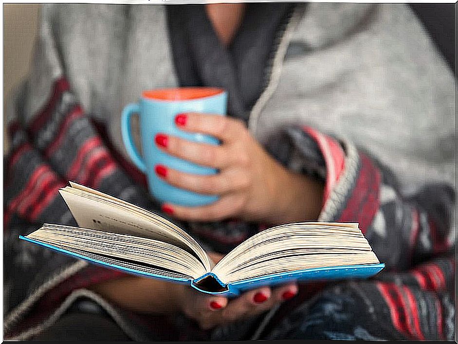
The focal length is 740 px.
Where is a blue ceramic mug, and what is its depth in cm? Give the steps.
Position in the image: (164, 123)
Opposite edges: (165, 202), (175, 88)
Size in the image = √((175 - 165)² + (202 - 88)²) = 114 px
Actual size ≈ 11.0 cm
Depth = focal length × actual size / size in the image = 740 × 11.0 / 114 = 71.4 cm
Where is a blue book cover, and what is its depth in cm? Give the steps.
Position in the image: (185, 255)
Opposite edges: (22, 236), (382, 267)
Size in the image = √((382 - 22)² + (267 - 236)²) = 361 px
Actual size ≈ 25.8 cm
Depth = focal length × actual size / size in the image = 740 × 25.8 / 361 = 52.9 cm
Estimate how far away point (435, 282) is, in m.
0.714
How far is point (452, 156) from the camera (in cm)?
79.7
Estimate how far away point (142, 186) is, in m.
0.810
